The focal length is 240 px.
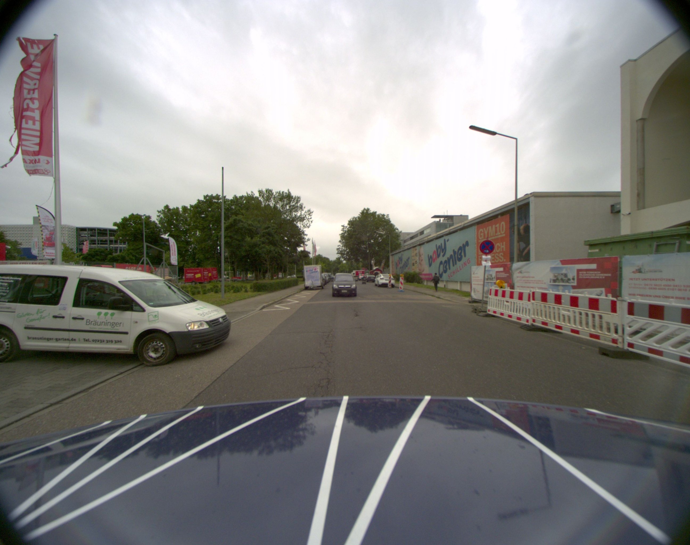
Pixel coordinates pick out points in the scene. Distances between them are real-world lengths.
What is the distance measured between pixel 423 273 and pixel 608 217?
25.3 m

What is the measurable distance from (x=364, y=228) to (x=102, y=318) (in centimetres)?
6991

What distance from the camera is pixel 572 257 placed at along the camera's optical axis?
17.4 m

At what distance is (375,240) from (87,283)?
6690cm

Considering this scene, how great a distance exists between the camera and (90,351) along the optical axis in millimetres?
4305

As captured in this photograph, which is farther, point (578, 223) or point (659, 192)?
point (578, 223)

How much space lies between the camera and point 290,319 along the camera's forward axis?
930 centimetres

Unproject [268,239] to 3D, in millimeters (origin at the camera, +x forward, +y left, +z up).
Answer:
(42778, 13765, 6359)

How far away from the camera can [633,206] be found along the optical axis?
11.7 meters

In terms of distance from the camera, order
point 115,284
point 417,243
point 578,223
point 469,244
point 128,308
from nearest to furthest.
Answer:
point 128,308
point 115,284
point 578,223
point 469,244
point 417,243

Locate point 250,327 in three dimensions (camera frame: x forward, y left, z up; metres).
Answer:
(8.33, 3.30, -1.78)

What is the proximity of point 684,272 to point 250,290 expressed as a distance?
77.3 feet

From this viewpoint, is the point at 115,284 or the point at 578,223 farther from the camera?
the point at 578,223

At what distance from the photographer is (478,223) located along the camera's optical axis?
25.2 m

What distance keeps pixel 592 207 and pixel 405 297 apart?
49.0 feet

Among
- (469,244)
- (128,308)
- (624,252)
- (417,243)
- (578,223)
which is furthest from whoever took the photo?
(417,243)

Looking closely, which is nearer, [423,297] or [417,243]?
[423,297]

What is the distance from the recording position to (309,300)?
15.5 m

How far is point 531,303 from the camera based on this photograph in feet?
22.0

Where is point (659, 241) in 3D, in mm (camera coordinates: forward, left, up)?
(6761, -8736, 929)

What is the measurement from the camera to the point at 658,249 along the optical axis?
677 centimetres

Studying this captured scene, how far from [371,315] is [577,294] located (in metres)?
6.41

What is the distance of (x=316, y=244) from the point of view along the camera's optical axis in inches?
3003
